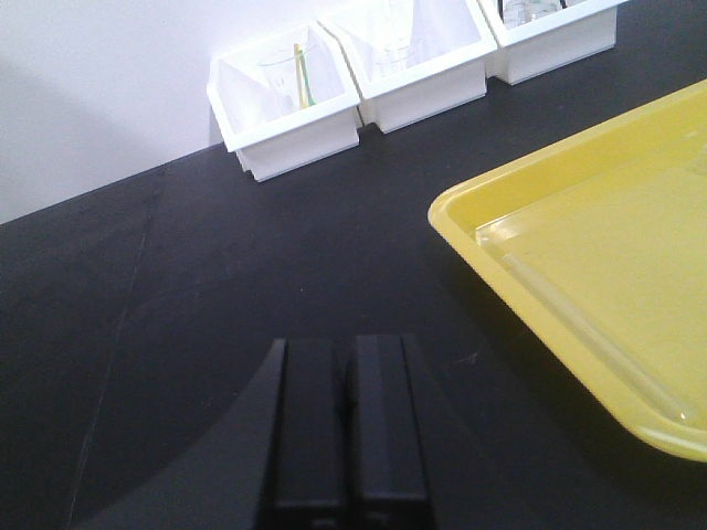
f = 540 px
Tell me the distance between the surface at (208, 57) and the surface at (165, 315). No need to be exact.
About 433 mm.
i need the depth for the surface at (208, 57)
No need to be exact.
About 754 mm.
How far is the surface at (583, 325) to the surface at (192, 258)? No need to be exact.
About 359 mm.
How far is the surface at (74, 91) from where the picture was taken? No need to be exact.
About 743 mm.
Which is closest to the camera between the surface at (601, 28) and the surface at (165, 315)?
The surface at (165, 315).
Can you tell me whether the surface at (586, 413) or the surface at (583, 325) is closer to the camera?
The surface at (586, 413).
What is the distance between the camera and the surface at (192, 258)? No need to be exact.
About 530 mm.
